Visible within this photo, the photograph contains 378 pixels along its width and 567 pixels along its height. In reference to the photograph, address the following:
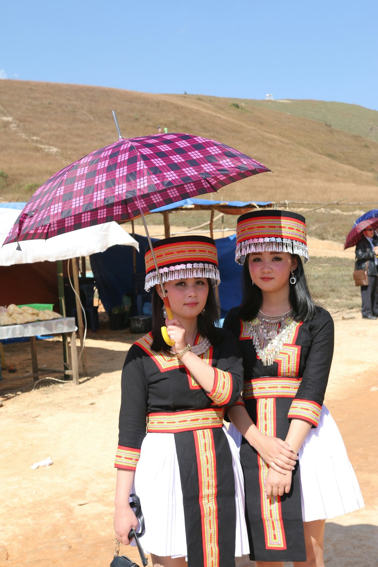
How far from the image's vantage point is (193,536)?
1853 mm

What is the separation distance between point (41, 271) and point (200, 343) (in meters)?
9.84

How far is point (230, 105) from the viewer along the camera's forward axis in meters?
77.8

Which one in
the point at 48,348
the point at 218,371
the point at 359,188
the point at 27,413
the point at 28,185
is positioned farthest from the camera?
the point at 359,188

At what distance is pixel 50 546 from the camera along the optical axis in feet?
11.3

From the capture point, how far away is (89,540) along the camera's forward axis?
137 inches

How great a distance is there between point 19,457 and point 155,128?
53.4 m

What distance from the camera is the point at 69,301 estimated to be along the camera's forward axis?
11516 mm

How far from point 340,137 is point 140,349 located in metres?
77.6

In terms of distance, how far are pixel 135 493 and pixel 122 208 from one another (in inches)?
43.7

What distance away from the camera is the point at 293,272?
84.8 inches

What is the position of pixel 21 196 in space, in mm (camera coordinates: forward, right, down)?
(34875, -10934, -5682)

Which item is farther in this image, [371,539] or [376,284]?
[376,284]

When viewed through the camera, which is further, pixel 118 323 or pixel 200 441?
pixel 118 323

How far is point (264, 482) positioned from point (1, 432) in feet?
14.3

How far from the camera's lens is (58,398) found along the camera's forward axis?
6.77 m

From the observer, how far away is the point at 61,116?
59.6 meters

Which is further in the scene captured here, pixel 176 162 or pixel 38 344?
pixel 38 344

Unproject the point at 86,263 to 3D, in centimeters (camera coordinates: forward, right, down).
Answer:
(2023, -387, -75)

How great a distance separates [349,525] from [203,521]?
6.57 feet

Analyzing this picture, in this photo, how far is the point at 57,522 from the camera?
375 cm

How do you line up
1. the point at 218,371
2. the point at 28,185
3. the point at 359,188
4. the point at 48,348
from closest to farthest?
1. the point at 218,371
2. the point at 48,348
3. the point at 28,185
4. the point at 359,188

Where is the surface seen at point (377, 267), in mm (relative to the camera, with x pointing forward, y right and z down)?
(11227, 3964, -345)
